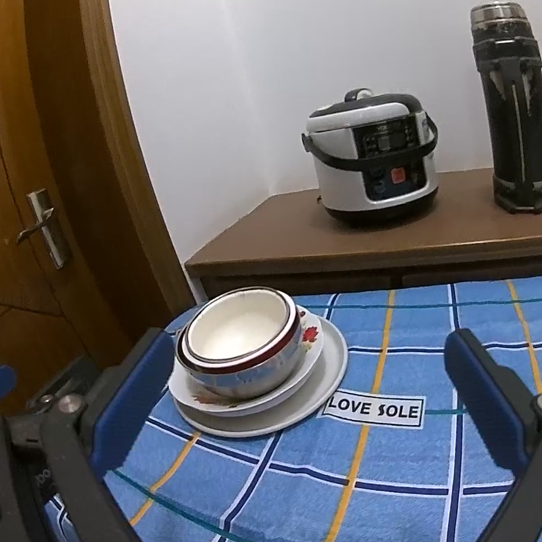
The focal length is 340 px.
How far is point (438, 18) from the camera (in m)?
0.618
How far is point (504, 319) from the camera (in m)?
0.326
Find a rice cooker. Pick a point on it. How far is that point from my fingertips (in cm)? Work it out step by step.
Where the fingertips would meet: pixel (309, 330), depth ≈ 12.9 cm
Rice cooker: pixel (372, 163), depth ≈ 48.6 cm
Forward = object depth - fingertip depth = 48.6 - 12.9 = 35.7 cm
Right of the fingertips ≈ 9.7 cm
Down from the fingertips ≈ -14.5 cm
Straight-line distance = √(forward² + right² + down²) = √(35.7² + 9.7² + (-14.5)²) = 39.7 cm
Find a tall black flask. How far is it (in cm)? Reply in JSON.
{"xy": [519, 108], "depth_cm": 38.0}
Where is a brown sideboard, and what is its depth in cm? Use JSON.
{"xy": [427, 234], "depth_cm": 47.3}
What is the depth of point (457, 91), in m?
0.676
